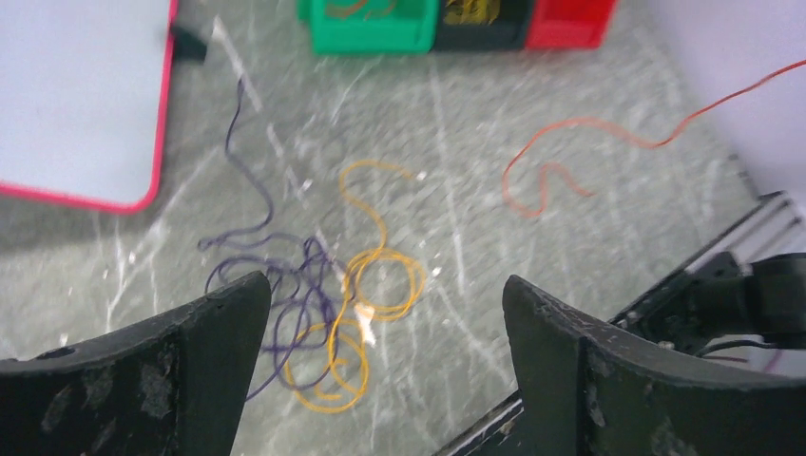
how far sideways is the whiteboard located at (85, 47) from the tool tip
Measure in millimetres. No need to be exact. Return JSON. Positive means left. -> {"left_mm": 209}
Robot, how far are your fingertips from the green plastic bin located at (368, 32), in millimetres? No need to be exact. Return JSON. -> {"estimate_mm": 302}
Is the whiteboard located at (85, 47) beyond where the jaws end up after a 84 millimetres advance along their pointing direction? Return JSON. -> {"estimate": true}
